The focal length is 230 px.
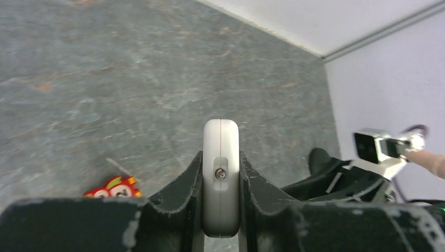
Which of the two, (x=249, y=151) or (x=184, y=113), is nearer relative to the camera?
(x=184, y=113)

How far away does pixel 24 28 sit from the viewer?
33.1 cm

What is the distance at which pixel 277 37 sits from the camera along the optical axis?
0.729 meters

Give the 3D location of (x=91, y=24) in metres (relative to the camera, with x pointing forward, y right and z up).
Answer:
(0.389, -0.220, 0.171)

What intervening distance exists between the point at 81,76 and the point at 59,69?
29 millimetres

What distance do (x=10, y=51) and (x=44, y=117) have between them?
0.321 feet

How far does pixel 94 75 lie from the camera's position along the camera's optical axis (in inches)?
14.73

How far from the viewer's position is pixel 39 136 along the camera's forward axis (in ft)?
1.034

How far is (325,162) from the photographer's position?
70.6cm

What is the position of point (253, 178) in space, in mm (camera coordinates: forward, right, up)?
(101, 14, -23)

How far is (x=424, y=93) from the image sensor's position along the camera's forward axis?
676 mm

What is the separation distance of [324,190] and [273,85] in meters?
0.397

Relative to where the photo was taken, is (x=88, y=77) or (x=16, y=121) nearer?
(x=16, y=121)

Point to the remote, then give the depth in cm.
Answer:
(220, 159), 10.8 cm

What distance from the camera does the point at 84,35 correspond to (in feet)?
1.241

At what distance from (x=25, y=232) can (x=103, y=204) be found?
1.0 centimetres

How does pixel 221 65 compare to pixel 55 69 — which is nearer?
pixel 55 69

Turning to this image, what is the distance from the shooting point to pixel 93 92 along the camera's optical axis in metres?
0.368
